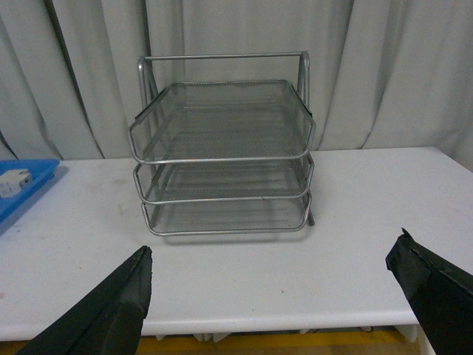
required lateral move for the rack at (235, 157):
Left.
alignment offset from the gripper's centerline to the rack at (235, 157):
Left by 1.1 centimetres / down by 9.1 centimetres.
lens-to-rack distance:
37.4 centimetres.
